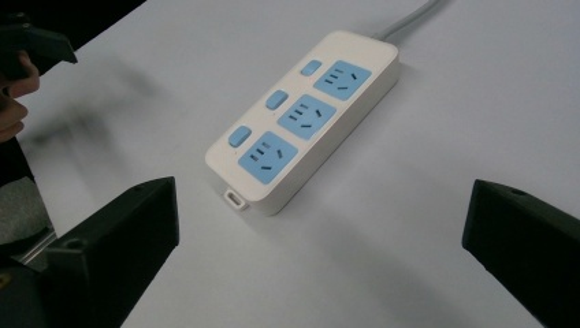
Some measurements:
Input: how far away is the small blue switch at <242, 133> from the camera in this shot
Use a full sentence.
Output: The depth of the small blue switch at <242, 133> is 0.229 m.
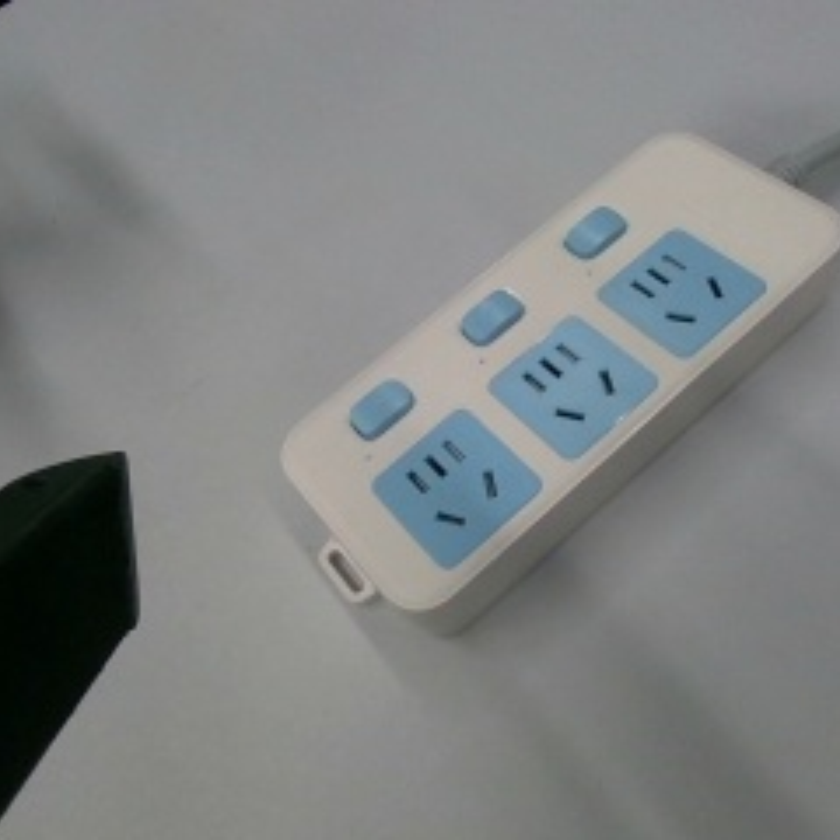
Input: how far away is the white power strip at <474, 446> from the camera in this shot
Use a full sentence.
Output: The depth of the white power strip at <474, 446> is 0.204 m.
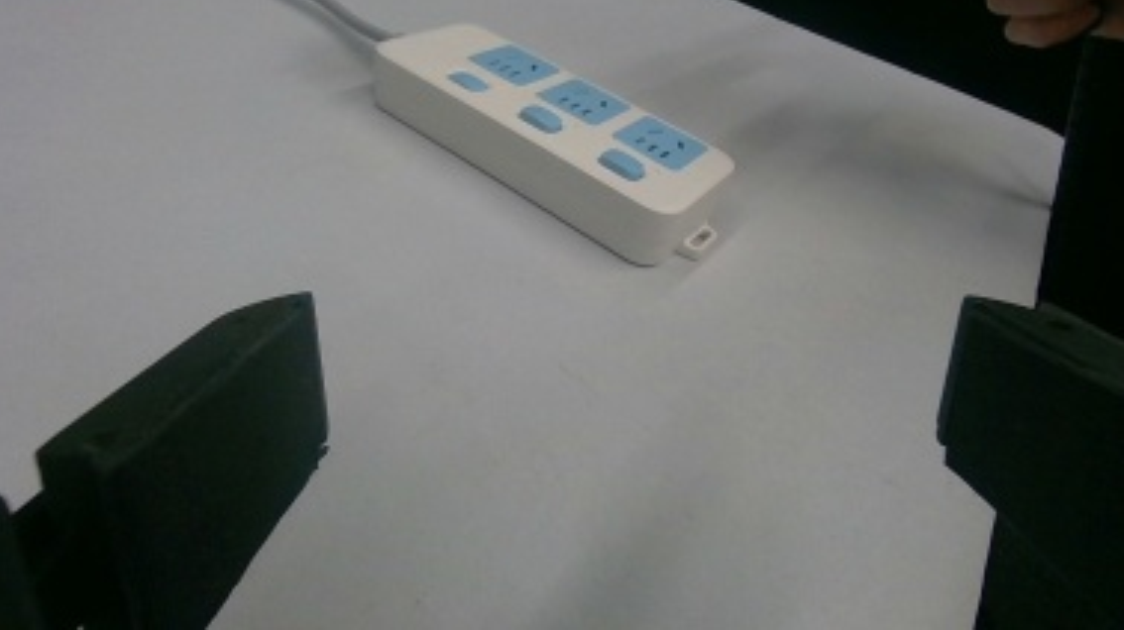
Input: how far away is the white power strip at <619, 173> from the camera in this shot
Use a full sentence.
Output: The depth of the white power strip at <619, 173> is 0.257 m.
